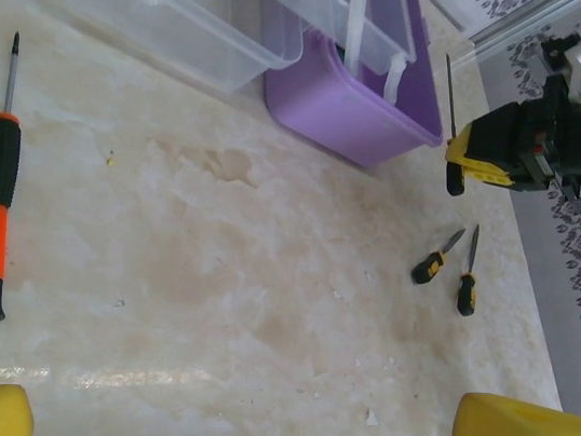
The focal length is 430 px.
Suppose the robot picks up the yellow-and-black-handled screwdriver at pixel (426,269), then the orange-and-black screwdriver at pixel (1,163). Which way does its hand move between the picks, right or left? Left
If the camera image were accidentally flipped horizontally once, which side of the gripper would the yellow-and-black-handled screwdriver at pixel (426,269) be on, left or right? Left
Sorting objects by depth in ascending order, with depth measured from the camera, which comes last, the orange-and-black screwdriver at pixel (1,163) or the yellow-and-black-handled screwdriver at pixel (426,269)? The yellow-and-black-handled screwdriver
Taking the orange-and-black screwdriver at pixel (1,163) as zero, is the gripper's sideways error toward the camera's right or left? Right
